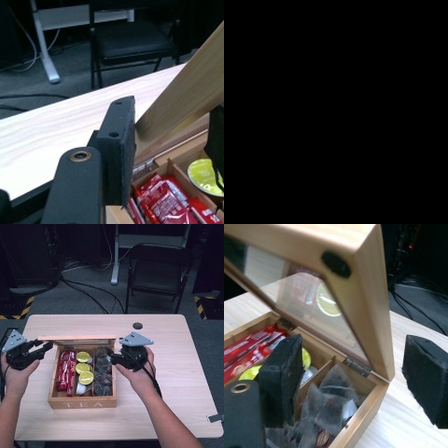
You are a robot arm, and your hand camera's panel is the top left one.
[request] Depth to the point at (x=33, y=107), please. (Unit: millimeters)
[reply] 1619 mm
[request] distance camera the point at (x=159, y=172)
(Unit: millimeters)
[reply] 256 mm
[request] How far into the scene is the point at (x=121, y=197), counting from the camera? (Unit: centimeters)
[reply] 8.3 cm
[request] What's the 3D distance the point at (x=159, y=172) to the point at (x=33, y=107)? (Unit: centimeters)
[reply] 146.2 cm
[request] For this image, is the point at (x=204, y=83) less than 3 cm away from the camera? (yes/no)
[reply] No
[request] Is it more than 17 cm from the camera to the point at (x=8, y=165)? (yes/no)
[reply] Yes
